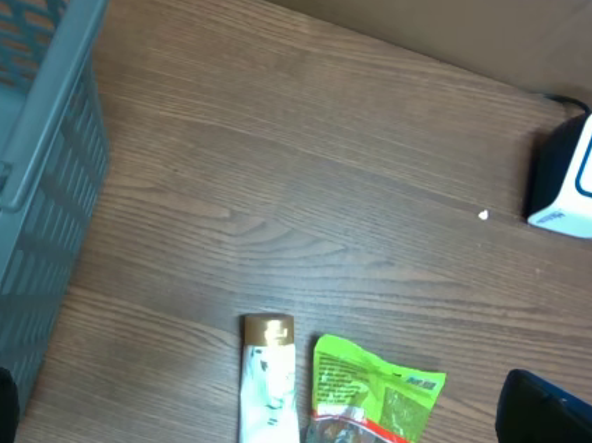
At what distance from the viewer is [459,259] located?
0.53 meters

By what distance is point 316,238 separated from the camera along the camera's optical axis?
1.620 ft

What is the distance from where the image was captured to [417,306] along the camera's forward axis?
0.51m

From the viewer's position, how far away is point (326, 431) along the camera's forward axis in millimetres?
430

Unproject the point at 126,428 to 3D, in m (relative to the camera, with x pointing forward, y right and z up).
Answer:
(0.416, -0.163, -0.199)

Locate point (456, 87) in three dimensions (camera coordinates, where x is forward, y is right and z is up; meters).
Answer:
(0.568, 0.191, 0.161)

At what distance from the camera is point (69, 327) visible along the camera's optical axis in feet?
1.38

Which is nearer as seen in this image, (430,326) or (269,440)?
(269,440)

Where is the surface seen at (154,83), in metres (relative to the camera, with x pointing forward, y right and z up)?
(0.484, -0.154, 0.150)

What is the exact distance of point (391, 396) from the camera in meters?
0.45

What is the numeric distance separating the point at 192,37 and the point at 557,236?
1.577 feet

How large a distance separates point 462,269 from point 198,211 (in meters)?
0.30

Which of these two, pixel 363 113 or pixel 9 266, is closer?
pixel 9 266

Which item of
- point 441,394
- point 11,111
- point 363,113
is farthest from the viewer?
point 363,113

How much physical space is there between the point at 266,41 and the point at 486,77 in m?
0.27

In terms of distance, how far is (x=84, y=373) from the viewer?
41.6cm

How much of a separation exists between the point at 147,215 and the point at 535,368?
455 millimetres

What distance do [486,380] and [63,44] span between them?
0.51 metres

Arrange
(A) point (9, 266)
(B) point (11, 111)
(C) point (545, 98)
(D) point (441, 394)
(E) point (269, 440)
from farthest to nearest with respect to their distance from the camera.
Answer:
(C) point (545, 98) → (D) point (441, 394) → (B) point (11, 111) → (E) point (269, 440) → (A) point (9, 266)

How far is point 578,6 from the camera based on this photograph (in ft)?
1.50

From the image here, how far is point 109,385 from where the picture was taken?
0.42 meters

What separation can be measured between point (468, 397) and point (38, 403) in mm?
439

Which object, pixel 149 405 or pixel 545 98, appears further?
pixel 545 98
